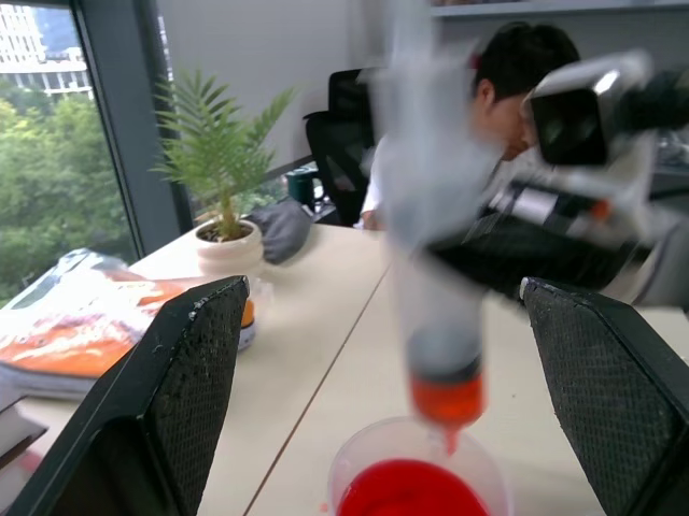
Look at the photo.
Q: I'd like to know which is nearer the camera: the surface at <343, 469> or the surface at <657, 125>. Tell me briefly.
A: Should be the surface at <657, 125>.
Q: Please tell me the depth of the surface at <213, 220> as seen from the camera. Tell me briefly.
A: Depth: 0.553 metres.
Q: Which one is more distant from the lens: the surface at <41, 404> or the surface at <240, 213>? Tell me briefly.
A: The surface at <240, 213> is the farther one.
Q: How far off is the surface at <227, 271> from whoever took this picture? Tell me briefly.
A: It's 0.542 metres away.
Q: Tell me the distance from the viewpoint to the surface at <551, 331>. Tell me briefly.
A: Around 0.090 metres.
